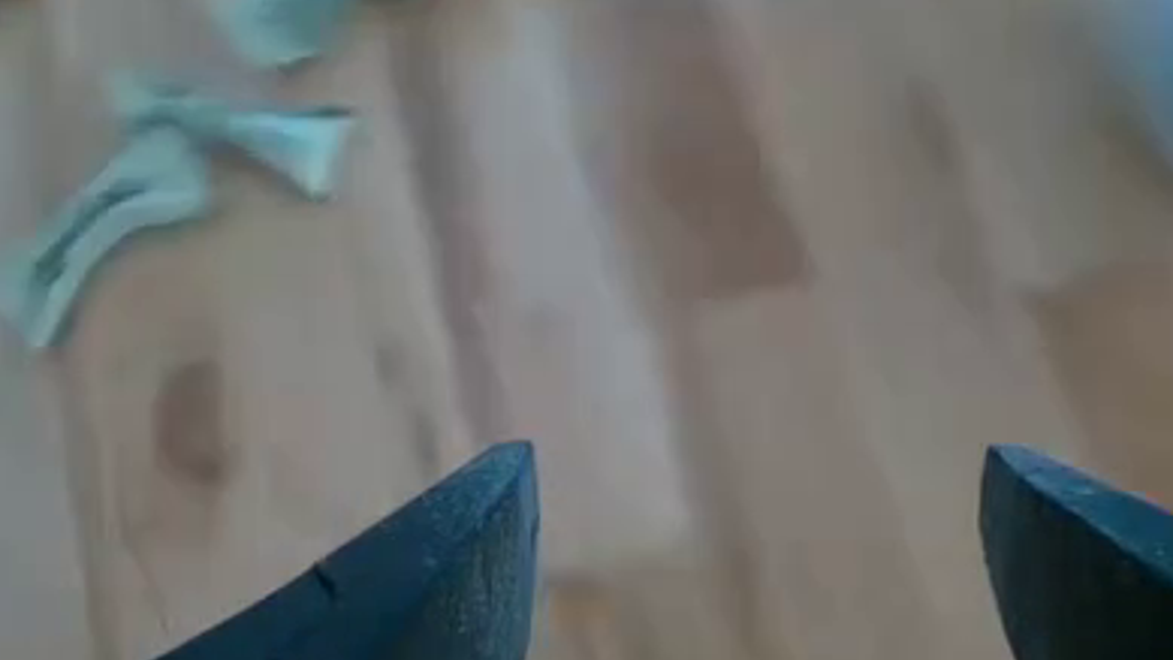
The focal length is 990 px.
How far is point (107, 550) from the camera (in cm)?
23.1
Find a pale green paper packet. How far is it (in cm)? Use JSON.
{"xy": [143, 194], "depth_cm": 25.1}
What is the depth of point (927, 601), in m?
0.214
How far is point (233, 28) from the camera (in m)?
0.269
